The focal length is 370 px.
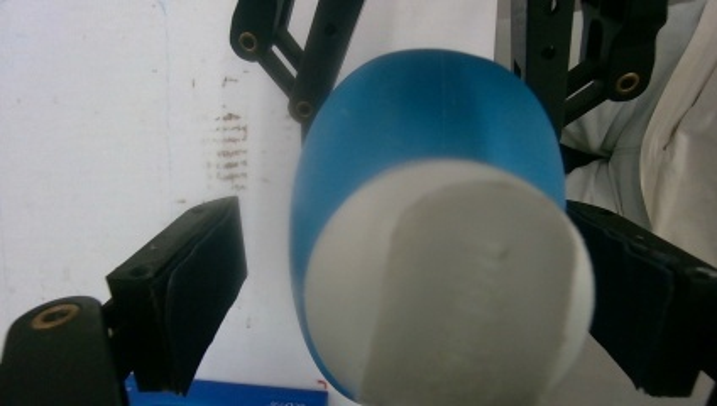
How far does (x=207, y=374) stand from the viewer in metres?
0.37

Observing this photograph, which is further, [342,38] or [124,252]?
[124,252]

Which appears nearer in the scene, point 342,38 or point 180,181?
point 342,38

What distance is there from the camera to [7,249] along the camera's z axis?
37.1 centimetres

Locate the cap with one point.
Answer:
(448,283)

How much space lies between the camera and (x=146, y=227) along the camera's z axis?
0.36m

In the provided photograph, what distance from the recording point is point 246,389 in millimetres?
356

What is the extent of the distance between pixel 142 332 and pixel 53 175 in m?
0.39

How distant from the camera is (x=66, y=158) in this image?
0.36 metres

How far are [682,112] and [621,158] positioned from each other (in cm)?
8.1

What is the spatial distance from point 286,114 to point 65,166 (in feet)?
0.75

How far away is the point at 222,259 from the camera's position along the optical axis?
10.7cm

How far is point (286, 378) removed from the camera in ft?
1.19

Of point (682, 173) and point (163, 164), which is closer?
point (163, 164)

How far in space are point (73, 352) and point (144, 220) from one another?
0.34m

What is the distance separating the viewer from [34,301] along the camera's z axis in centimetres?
37.5

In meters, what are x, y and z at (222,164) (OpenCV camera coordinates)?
(-0.130, -0.037, 0.348)

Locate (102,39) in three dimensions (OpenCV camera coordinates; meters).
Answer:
(-0.242, -0.154, 0.343)
